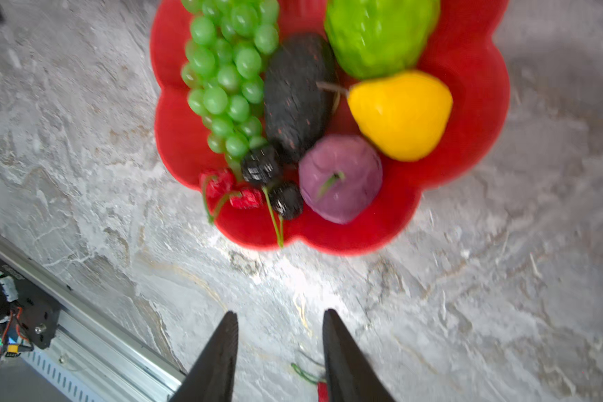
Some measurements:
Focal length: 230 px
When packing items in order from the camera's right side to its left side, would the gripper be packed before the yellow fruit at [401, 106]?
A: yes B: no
B: no
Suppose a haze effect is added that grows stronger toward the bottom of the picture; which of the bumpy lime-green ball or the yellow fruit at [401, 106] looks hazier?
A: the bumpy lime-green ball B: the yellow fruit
B: the yellow fruit
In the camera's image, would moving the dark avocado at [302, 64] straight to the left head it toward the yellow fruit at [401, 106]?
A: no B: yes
A: no
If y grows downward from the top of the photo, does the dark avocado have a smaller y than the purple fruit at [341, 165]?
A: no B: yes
B: yes
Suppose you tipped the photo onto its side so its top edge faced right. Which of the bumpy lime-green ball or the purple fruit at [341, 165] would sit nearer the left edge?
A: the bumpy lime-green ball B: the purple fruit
B: the purple fruit
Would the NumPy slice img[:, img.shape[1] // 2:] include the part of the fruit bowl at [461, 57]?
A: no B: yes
B: yes
